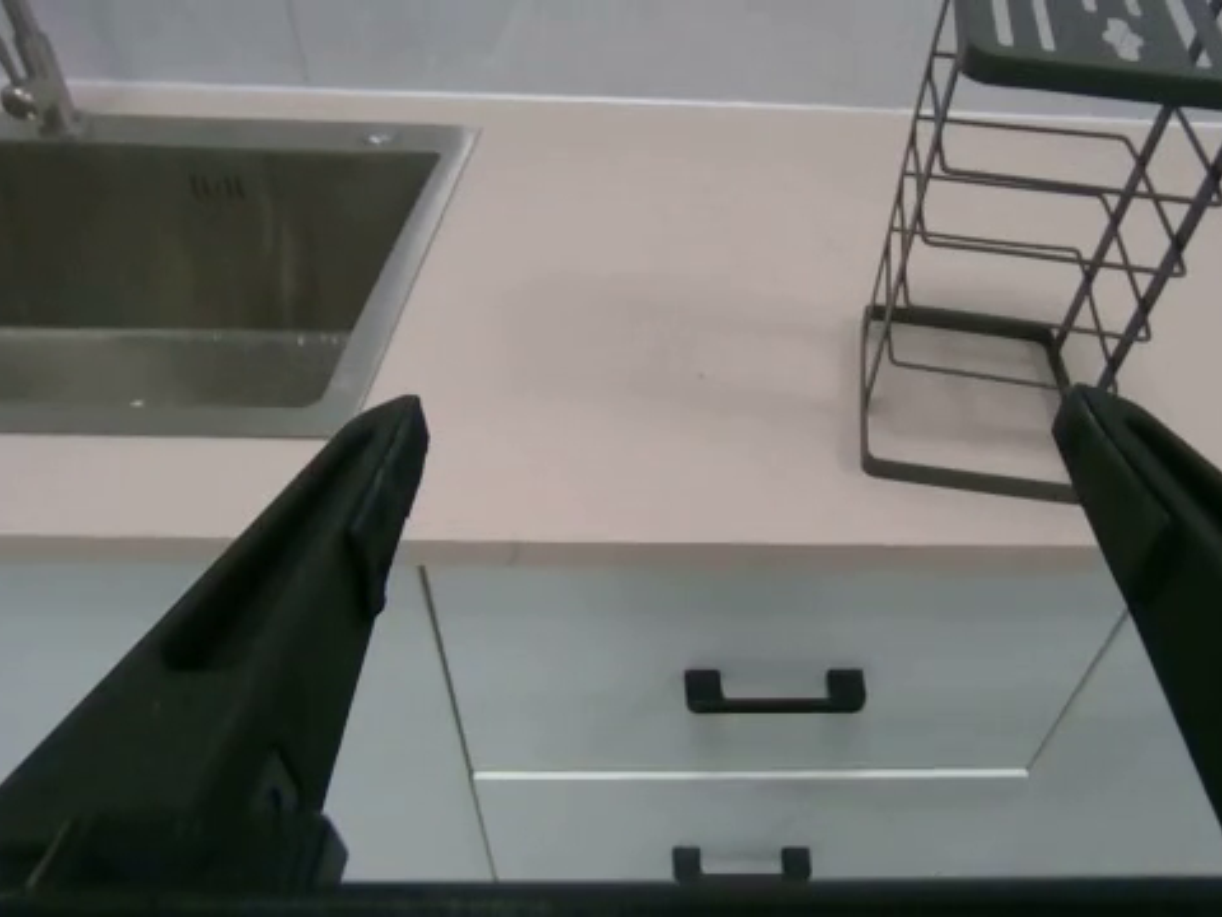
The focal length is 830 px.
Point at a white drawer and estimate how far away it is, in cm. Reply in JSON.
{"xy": [574, 645], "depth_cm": 42.8}
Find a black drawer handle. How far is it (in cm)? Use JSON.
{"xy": [846, 678], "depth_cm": 45.8}
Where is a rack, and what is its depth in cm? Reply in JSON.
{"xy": [1179, 54], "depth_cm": 29.2}
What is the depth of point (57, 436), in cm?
39.8
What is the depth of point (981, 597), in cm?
41.5
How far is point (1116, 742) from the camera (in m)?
0.534
